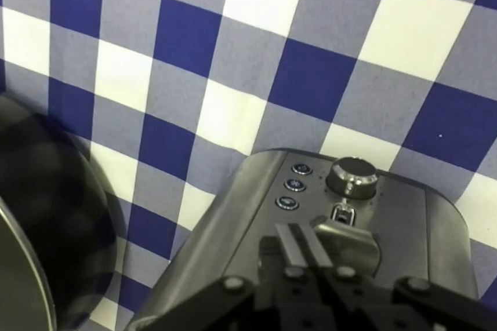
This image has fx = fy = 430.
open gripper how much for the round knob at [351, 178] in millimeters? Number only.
25
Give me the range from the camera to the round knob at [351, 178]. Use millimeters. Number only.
223
